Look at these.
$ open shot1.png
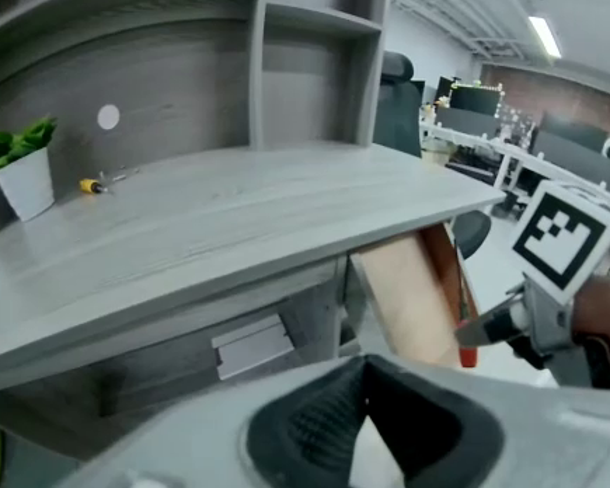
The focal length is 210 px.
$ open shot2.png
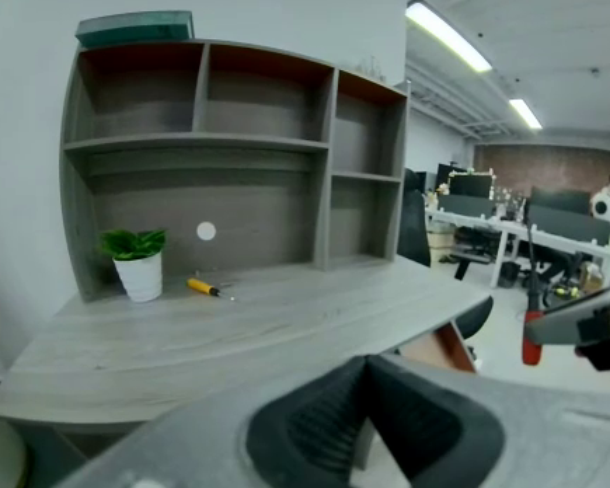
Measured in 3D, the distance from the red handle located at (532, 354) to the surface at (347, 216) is 640 millimetres.
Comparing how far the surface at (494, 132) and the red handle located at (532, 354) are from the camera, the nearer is the red handle located at (532, 354).
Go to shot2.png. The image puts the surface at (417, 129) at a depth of 3366 millimetres.
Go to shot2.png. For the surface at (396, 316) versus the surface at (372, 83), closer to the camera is the surface at (396, 316).
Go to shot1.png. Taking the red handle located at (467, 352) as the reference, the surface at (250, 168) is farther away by 132 millimetres.
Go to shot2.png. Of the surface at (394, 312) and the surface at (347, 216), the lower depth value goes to the surface at (394, 312).
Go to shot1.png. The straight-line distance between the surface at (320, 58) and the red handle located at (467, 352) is 649 millimetres.
